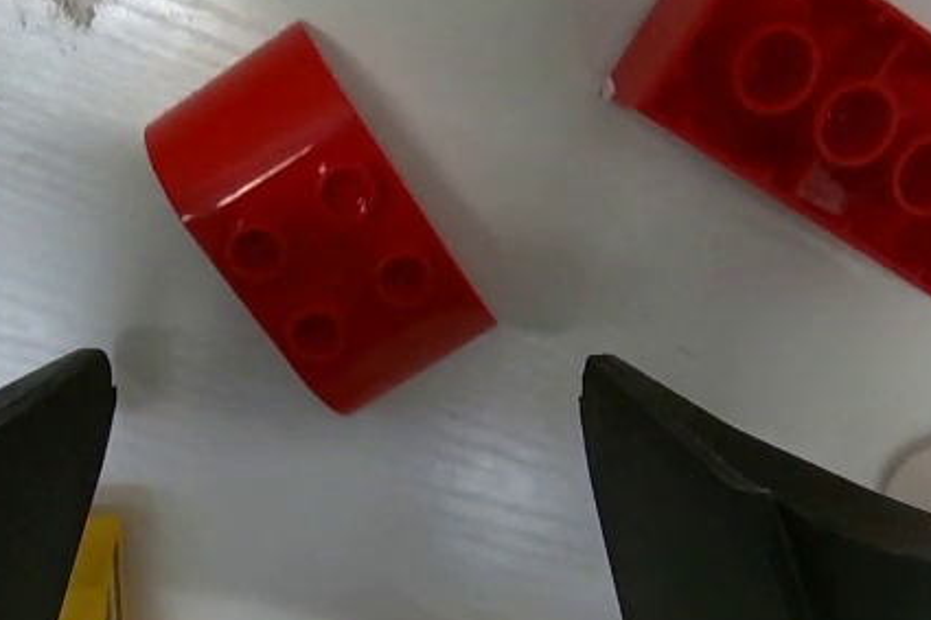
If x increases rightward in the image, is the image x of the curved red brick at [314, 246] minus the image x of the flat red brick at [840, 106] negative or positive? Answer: Negative
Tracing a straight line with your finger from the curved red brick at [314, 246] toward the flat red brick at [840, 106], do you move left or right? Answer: Right
